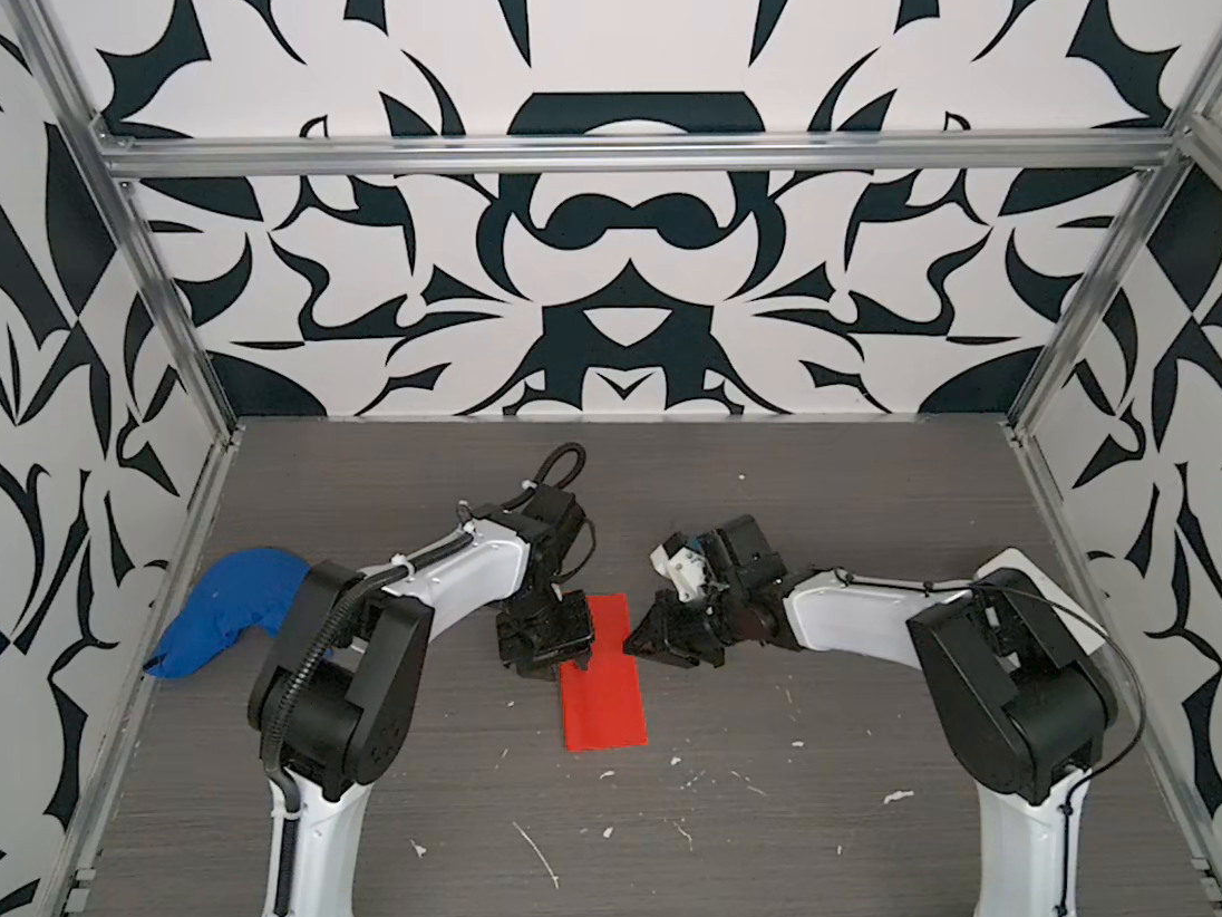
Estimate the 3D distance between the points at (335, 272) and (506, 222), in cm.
23.9
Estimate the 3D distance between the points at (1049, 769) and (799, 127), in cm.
73.6
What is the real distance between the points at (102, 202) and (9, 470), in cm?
35.1
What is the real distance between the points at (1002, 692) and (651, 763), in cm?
45.4
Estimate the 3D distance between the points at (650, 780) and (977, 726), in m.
0.430
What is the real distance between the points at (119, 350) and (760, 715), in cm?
88.4
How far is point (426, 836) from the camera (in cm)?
86.3
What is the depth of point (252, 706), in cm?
56.3
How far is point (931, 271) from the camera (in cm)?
111.2
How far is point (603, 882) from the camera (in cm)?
83.8
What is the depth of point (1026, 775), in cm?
53.4
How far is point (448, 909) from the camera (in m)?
0.823
